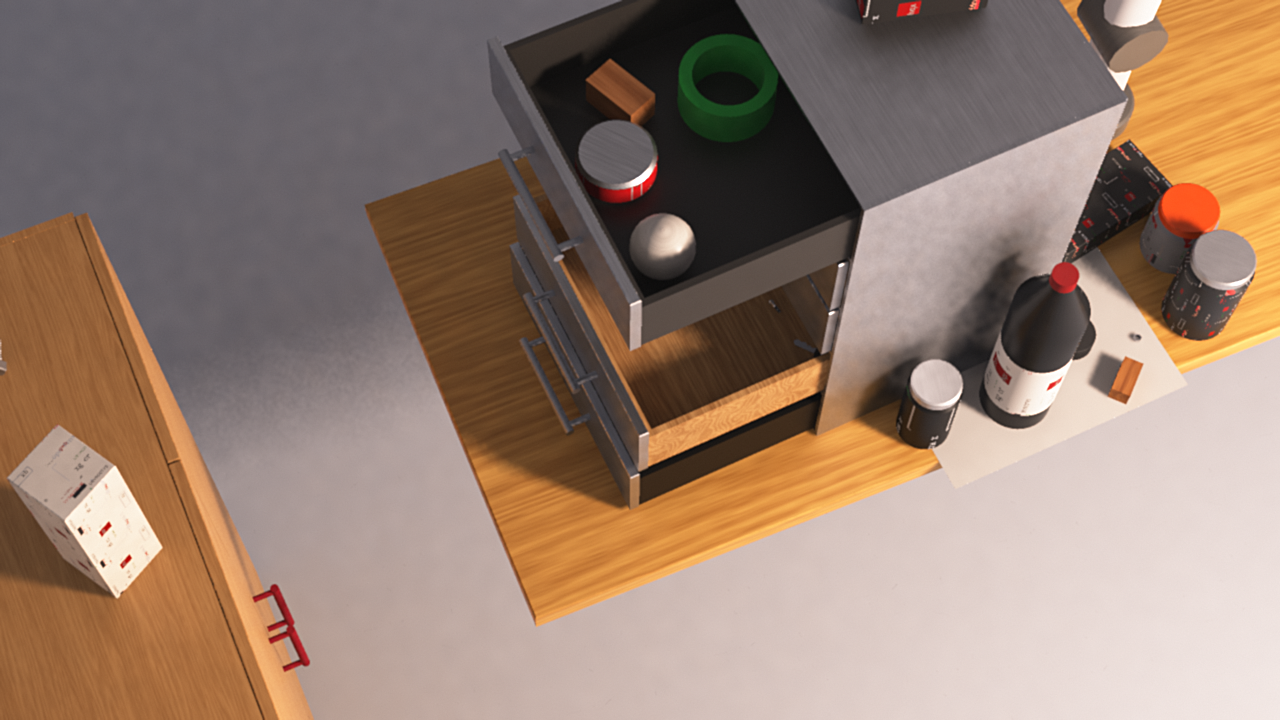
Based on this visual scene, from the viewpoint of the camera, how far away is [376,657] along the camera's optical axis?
313.3 cm

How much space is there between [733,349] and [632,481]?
200 millimetres

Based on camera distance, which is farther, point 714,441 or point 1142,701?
point 1142,701

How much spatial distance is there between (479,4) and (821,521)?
1191 mm

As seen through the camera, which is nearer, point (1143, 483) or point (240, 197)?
point (1143, 483)

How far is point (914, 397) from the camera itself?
7.558 feet

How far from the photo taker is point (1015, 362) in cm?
227.8

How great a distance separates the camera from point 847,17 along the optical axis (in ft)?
6.668

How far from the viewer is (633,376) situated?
2316mm

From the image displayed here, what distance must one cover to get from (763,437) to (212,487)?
80.0 cm

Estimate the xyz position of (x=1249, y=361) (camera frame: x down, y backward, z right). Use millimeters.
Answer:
(3, -3378, 1038)

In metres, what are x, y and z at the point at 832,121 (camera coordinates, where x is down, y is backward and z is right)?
(-0.238, -1.976, 0.192)

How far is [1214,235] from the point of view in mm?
2371

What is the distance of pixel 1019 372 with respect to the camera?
2289mm

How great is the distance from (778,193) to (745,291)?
13.2 cm

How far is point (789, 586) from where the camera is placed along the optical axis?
3191 millimetres

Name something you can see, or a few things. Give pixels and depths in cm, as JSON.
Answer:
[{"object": "jar", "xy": [1209, 285], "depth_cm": 235.4}]

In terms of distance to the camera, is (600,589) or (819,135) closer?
(819,135)
